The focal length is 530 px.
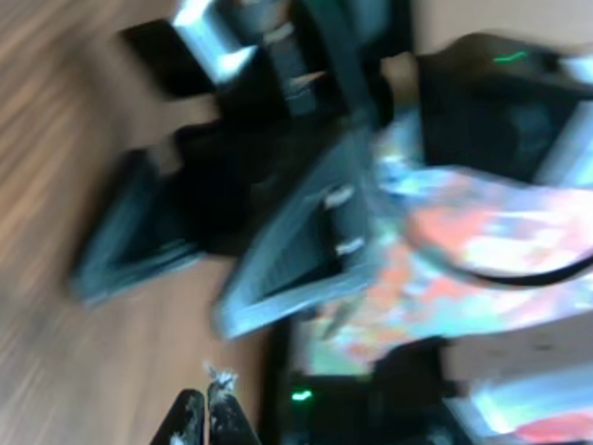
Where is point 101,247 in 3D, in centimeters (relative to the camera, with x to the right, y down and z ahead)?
(-8.3, 1.1, 21.5)

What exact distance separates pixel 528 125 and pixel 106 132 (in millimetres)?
201

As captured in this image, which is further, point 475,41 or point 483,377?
point 483,377

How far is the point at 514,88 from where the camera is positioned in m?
0.262

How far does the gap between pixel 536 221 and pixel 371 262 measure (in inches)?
37.48

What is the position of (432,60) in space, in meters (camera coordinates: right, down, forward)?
(0.066, -0.081, 0.278)

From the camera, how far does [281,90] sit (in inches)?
8.95

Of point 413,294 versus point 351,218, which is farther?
point 413,294

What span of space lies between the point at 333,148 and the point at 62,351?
0.131 m

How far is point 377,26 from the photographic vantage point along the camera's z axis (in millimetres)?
263

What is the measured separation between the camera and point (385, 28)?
26.6cm

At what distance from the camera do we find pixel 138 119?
27.8 centimetres

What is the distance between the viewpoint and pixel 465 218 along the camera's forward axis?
108.4cm

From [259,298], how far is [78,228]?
0.092 m

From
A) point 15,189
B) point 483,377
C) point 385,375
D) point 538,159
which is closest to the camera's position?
point 15,189

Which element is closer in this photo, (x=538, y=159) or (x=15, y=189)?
(x=15, y=189)

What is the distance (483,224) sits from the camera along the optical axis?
1083 mm

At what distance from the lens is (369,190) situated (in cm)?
20.5

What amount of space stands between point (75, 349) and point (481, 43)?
244 millimetres

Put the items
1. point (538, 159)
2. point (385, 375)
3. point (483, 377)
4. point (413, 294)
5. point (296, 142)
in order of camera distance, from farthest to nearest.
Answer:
1. point (413, 294)
2. point (385, 375)
3. point (483, 377)
4. point (538, 159)
5. point (296, 142)

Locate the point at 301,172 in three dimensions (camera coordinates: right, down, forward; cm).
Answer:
(0.1, -1.8, 19.3)

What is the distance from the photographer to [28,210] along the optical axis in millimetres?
186

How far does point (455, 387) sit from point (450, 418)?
0.074ft
